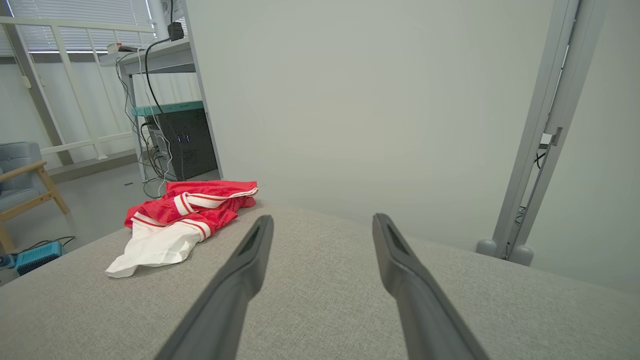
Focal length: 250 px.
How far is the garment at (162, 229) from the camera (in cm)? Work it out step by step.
Real size ≈ 24.1 cm
Edges: (109, 266), (235, 181)
Size in pixels = sqrt((235 - 109)^2 + (266 - 181)^2) = 152 px
Distance = focal length * real size / size in pixels = 250 * 24.1 / 152 = 39.6 cm
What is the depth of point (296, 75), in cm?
68.5
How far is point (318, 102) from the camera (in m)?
0.679
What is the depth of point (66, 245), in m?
1.125
